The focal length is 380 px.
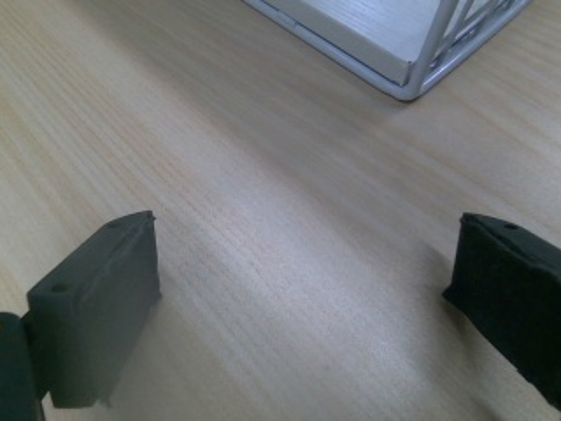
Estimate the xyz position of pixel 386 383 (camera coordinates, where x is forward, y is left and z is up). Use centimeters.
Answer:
(9.5, -2.6, -4.3)

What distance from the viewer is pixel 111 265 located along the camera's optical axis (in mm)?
67

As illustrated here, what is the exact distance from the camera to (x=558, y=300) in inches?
2.45

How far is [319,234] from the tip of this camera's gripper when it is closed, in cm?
0.6

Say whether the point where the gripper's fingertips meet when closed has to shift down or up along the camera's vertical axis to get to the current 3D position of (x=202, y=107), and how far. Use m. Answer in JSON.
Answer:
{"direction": "up", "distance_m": 0.044}

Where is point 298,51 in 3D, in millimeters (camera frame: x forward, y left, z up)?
(152, -7, 63)

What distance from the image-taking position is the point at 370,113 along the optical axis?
137 mm

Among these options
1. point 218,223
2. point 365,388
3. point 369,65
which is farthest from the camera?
point 369,65

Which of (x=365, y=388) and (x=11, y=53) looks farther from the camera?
(x=11, y=53)

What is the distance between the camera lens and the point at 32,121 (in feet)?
0.434

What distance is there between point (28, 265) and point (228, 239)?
58 millimetres

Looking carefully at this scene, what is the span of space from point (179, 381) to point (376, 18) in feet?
0.459

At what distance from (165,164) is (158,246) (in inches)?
1.18

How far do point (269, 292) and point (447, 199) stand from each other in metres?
0.064

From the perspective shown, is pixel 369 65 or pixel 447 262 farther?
pixel 369 65

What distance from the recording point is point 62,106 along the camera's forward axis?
0.136 m

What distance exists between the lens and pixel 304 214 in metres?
0.117

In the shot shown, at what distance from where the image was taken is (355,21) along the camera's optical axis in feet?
0.467

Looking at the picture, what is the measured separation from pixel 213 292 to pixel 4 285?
0.193ft

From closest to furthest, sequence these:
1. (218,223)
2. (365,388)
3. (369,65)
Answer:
(365,388), (218,223), (369,65)

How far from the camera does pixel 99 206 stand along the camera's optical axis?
0.117m

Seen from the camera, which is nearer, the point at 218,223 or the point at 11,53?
the point at 218,223

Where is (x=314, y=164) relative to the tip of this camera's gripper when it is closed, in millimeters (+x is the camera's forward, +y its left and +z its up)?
(14, -5, 22)

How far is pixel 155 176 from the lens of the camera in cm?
12.3

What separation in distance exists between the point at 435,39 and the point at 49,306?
12.4 cm

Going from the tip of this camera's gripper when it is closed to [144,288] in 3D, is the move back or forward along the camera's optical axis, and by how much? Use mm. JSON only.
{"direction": "back", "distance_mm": 29}

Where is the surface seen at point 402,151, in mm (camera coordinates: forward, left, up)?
(129, -41, 20)
